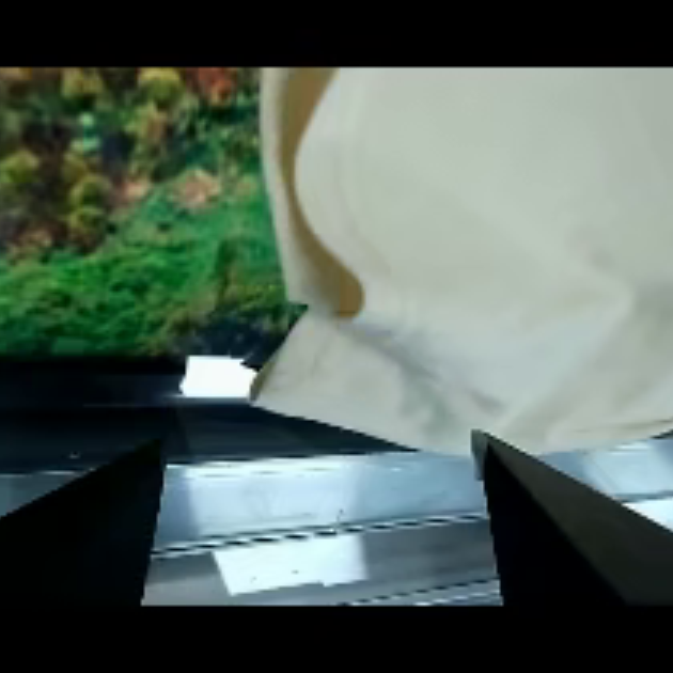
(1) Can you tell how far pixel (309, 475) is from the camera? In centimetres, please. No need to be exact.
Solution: Pixel (309, 475) sits about 27 centimetres away.
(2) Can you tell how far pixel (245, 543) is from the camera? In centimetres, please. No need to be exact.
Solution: Pixel (245, 543) sits about 27 centimetres away.
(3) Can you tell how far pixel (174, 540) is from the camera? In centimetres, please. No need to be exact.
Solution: Pixel (174, 540) sits about 25 centimetres away.
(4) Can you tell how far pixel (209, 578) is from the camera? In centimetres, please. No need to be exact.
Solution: Pixel (209, 578) sits about 27 centimetres away.
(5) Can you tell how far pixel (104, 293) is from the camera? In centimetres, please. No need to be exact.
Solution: Pixel (104, 293) sits about 21 centimetres away.
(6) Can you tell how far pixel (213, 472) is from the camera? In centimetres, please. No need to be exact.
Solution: Pixel (213, 472) sits about 25 centimetres away.
